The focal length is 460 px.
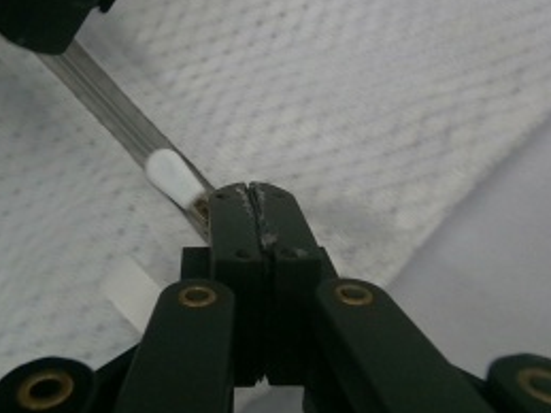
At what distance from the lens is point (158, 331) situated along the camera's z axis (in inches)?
2.49

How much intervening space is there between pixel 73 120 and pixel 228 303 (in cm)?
11.0

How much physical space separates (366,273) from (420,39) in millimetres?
74

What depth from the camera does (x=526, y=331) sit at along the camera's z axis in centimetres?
10.9

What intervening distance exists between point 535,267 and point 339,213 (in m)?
0.046

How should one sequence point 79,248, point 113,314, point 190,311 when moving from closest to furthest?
point 190,311, point 113,314, point 79,248

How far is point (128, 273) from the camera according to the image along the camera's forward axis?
0.115 metres

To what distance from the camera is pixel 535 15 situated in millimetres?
140

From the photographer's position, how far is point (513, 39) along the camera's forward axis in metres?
0.138

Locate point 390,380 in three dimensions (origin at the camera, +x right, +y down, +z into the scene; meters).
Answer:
(0.013, 0.021, 0.056)

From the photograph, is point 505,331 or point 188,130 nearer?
point 505,331

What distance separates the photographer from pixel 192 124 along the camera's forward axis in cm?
14.4

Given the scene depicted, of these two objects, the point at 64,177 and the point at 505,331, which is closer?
the point at 505,331

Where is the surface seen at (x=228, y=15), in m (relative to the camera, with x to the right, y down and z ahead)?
(-0.017, -0.066, 0.160)

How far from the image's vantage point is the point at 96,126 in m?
0.148

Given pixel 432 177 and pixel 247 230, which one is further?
pixel 432 177

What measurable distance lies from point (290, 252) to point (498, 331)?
0.059m

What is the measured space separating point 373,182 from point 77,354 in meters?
0.086

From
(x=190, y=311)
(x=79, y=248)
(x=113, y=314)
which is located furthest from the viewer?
(x=79, y=248)

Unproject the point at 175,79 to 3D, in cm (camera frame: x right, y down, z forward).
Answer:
(-3.4, -4.2, 15.2)

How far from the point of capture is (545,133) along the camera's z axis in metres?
0.127

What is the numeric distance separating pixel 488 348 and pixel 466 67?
0.077m

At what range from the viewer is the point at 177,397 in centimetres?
5.2
